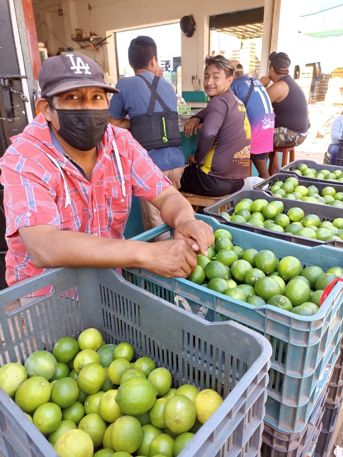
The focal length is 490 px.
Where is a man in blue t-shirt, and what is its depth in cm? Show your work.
Location: (140, 107)
Opposite edges: (137, 37), (164, 236)
Span in the image = sqrt((164 - 137)^2 + (236 - 37)^2) = 201 px
Actual span: about 107.9 cm
Depth = focal length * actual span / span in the image = 490 * 107.9 / 201 = 263.0 cm
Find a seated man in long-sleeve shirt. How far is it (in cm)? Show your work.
Location: (219, 136)
Opposite edges: (214, 195), (223, 56)
Span in the image = sqrt((223 - 214)^2 + (195 - 56)^2) = 139 px
Actual span: about 78.4 cm
Depth = focal length * actual span / span in the image = 490 * 78.4 / 139 = 276.4 cm
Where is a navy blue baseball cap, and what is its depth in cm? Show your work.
Location: (70, 74)
Opposite edges: (38, 75), (102, 74)
Span in the image = sqrt((102 - 38)^2 + (75 - 74)^2) = 64 px
Actual span: about 19.2 cm
Depth = focal length * actual span / span in the image = 490 * 19.2 / 64 = 147.0 cm
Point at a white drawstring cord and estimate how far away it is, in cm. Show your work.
Location: (64, 180)
Opposite edges: (49, 154), (70, 204)
Span in the image = sqrt((70 - 49)^2 + (204 - 154)^2) = 54 px
Actual span: about 17.0 cm
Depth = focal length * actual span / span in the image = 490 * 17.0 / 54 = 154.3 cm
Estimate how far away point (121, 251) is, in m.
1.345
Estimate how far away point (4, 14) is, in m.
2.118
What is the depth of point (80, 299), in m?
1.396
